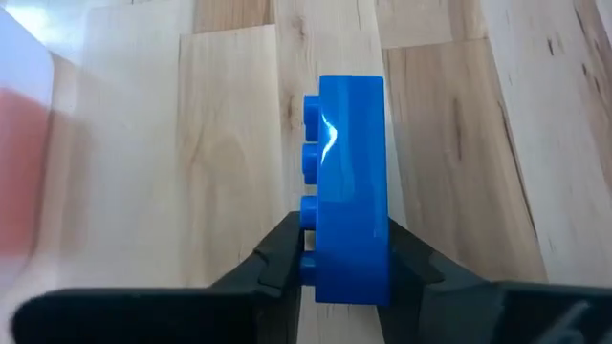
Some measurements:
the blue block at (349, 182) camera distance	84 mm
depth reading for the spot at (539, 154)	114 mm
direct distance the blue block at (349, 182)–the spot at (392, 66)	68 mm
